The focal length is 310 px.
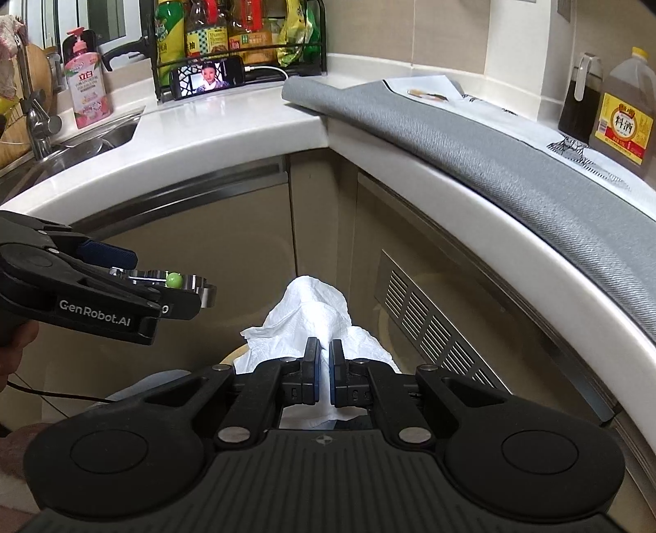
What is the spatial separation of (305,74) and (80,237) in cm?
66.7

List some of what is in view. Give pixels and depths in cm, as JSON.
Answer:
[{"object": "sink", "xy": [94, 139], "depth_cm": 44.0}, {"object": "bottle rack", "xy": [233, 37], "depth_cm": 52.1}, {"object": "crumpled white paper towel", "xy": [315, 315], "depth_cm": 16.5}]

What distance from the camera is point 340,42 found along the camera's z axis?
1.896 ft

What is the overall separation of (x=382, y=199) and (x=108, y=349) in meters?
0.429

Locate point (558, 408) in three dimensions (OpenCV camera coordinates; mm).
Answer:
(181, 104, 170)

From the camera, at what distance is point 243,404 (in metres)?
0.070

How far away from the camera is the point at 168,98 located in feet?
1.756

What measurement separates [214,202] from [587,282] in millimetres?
358

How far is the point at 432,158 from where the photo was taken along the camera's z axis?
0.204 meters

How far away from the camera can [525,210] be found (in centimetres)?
15.4

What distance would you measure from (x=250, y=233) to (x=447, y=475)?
0.376m

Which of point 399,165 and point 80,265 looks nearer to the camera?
point 80,265

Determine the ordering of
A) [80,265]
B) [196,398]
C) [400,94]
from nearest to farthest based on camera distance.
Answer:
[196,398], [80,265], [400,94]

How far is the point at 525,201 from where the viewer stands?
154mm

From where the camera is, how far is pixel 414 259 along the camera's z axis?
0.304 metres

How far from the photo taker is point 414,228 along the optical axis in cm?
28.8

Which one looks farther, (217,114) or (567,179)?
(217,114)

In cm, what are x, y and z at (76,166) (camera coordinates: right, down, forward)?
(-32.6, -14.1, 28.4)
